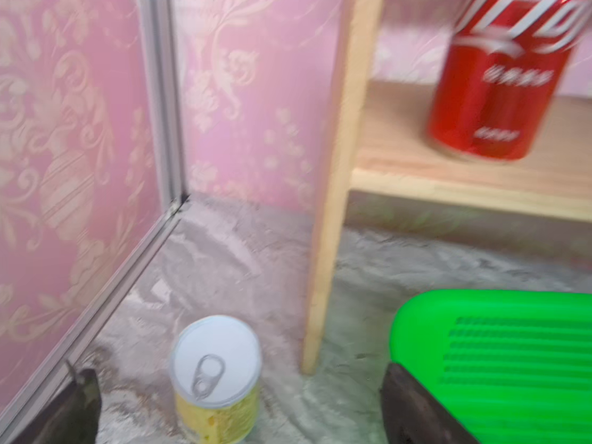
Input: To measure how far the red can at (509, 54) is from the gripper, holding the tape's zero end at the gripper, which way would the tape run as seen from the camera, left or right?
A. left
B. right
Output: B. right
Input: In a left-right mirrored copy of the photo, which side of the red can at (509, 54) is the small yellow can at (215, 379) on, left or right?
A. right
B. left
Output: A. right
